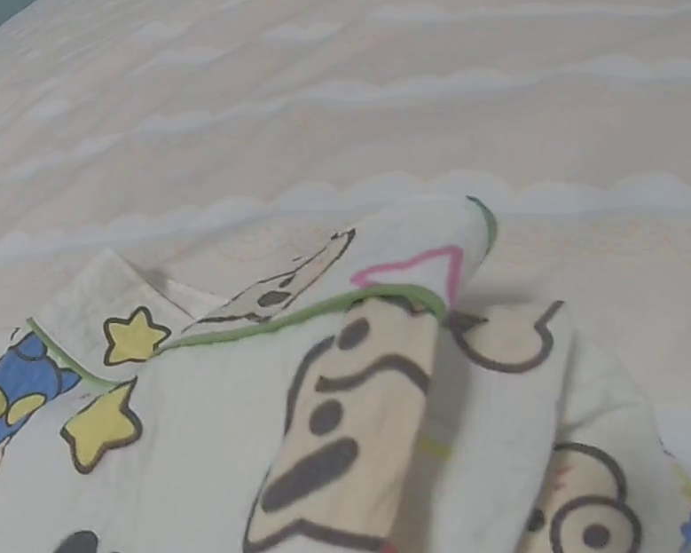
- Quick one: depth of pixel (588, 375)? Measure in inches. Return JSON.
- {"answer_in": 3.3}
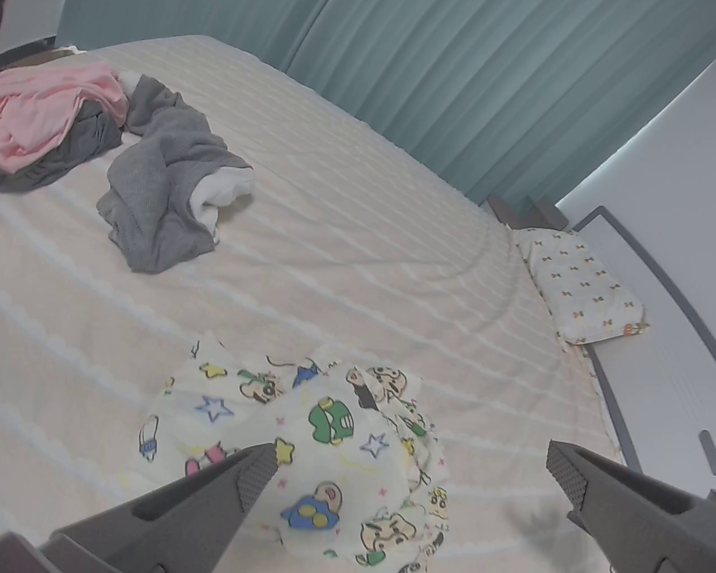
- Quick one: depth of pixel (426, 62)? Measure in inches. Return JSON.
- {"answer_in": 45.2}
